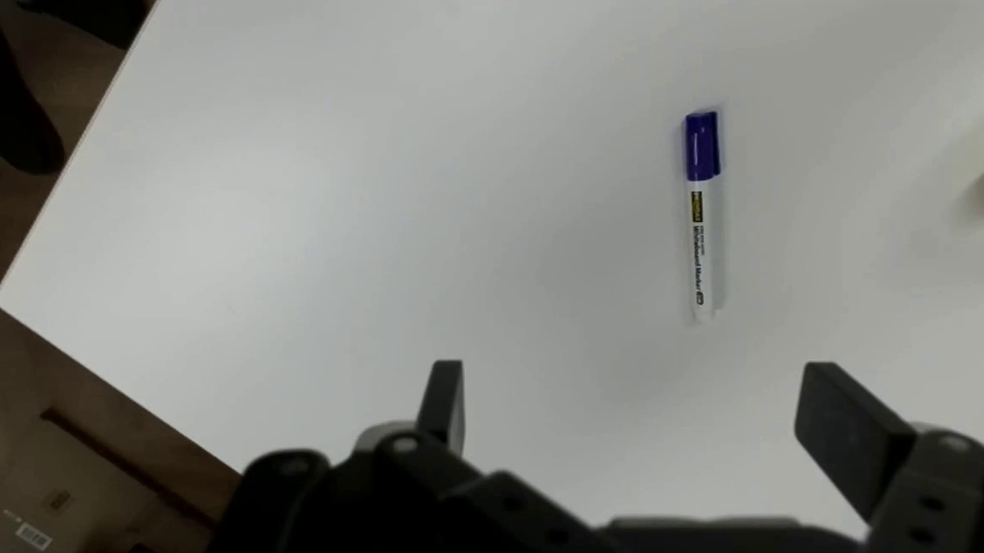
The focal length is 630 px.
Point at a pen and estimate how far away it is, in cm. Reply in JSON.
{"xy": [702, 132], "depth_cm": 36.6}
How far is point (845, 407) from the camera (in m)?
0.138
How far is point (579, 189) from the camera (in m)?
0.396
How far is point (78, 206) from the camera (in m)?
0.432
